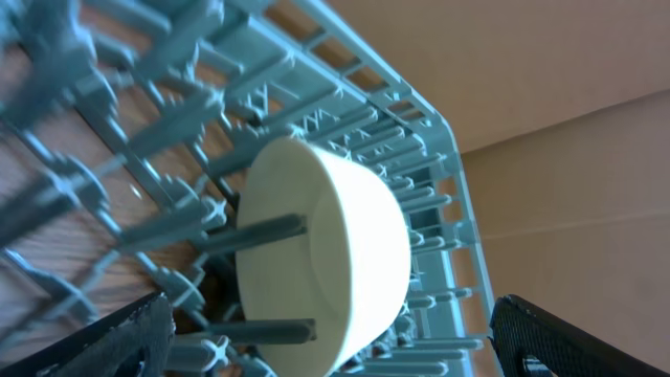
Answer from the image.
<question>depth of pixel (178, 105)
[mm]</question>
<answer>approximately 168 mm</answer>
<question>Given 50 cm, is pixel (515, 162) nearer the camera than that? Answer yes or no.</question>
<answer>no</answer>
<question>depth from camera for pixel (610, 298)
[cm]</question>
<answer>approximately 55.3 cm</answer>
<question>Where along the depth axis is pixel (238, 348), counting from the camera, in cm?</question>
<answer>approximately 20.8 cm</answer>
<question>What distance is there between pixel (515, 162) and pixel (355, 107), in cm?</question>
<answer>approximately 47.2 cm</answer>
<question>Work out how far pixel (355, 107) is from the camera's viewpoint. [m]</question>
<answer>approximately 0.366 m</answer>
